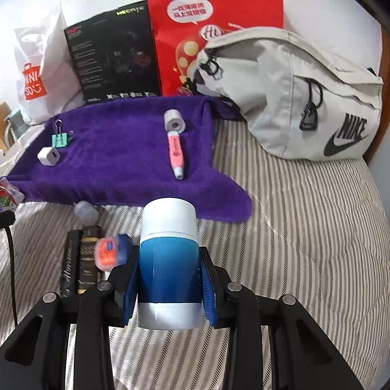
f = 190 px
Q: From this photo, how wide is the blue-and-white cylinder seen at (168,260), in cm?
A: 3.3 centimeters.
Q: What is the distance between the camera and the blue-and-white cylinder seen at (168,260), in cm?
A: 9.0 centimeters.
